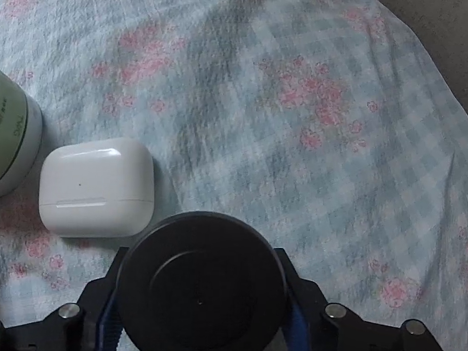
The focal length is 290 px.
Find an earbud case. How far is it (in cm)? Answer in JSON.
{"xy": [96, 189], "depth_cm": 11.3}
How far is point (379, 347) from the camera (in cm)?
6.1
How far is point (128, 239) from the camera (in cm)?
12.3
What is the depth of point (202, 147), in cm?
13.1
